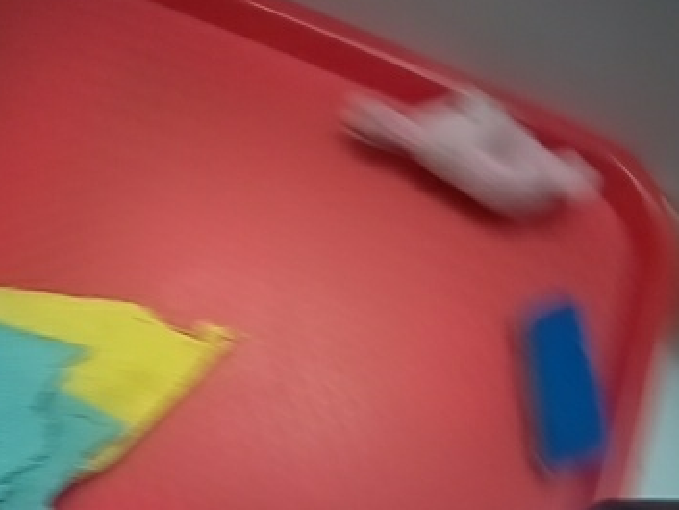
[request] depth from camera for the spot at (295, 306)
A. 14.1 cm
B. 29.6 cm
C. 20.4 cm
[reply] B. 29.6 cm
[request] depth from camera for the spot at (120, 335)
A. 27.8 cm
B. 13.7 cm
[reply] A. 27.8 cm
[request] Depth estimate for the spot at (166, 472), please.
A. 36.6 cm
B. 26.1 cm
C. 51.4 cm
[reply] B. 26.1 cm
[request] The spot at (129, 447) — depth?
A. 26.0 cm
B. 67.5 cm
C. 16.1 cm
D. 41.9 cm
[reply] A. 26.0 cm
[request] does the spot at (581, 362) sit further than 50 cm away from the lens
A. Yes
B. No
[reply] B. No
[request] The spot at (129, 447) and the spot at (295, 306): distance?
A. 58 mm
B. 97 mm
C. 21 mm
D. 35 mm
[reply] B. 97 mm
